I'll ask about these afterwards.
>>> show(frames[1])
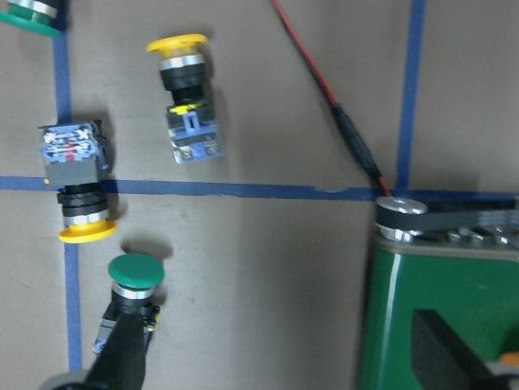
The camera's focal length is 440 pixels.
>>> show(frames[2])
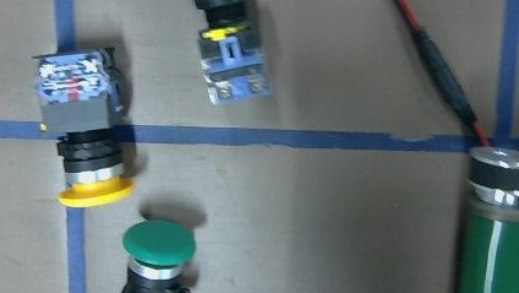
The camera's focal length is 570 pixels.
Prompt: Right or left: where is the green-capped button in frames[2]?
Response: Left.

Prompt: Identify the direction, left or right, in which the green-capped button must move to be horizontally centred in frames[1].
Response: Right.

